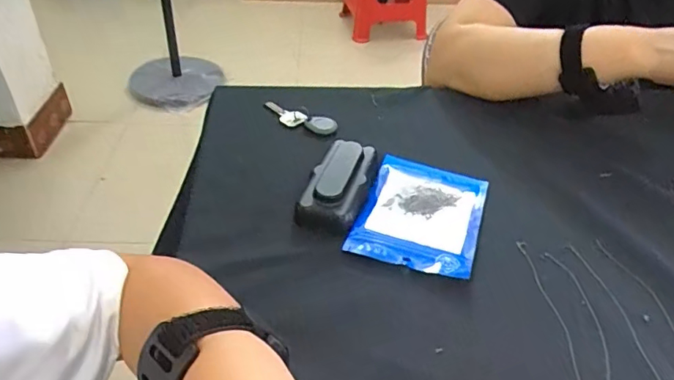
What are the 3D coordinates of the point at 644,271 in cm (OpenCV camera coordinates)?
(24.1, 6.4, 41.0)

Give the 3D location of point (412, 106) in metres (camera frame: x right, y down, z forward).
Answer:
(0.085, -0.095, 0.591)

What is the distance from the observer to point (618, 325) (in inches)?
14.51

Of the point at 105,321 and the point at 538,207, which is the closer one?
the point at 105,321

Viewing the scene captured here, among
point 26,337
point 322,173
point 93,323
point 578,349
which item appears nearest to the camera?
point 26,337

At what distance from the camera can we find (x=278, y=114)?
561mm

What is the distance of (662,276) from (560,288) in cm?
8.8

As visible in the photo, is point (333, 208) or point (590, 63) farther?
point (590, 63)

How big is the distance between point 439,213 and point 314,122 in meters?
0.174

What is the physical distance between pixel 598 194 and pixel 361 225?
0.227 meters

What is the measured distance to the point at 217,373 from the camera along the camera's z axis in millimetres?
215

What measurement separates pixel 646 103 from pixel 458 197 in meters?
0.241

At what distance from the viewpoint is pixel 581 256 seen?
1.373 feet

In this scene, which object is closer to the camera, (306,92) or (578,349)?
(578,349)

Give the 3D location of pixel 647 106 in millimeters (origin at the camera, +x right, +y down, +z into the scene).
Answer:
(320, -86, 540)

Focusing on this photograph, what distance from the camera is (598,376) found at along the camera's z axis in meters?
0.329

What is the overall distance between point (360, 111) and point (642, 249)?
0.981 feet

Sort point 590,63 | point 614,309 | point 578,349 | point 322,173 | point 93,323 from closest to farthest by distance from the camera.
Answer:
point 93,323 < point 578,349 < point 614,309 < point 322,173 < point 590,63

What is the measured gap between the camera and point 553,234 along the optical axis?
0.434m

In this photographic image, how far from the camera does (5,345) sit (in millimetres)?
229

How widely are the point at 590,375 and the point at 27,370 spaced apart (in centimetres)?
31.5

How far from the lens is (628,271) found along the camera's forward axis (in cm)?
40.8

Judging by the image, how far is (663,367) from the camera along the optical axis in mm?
346
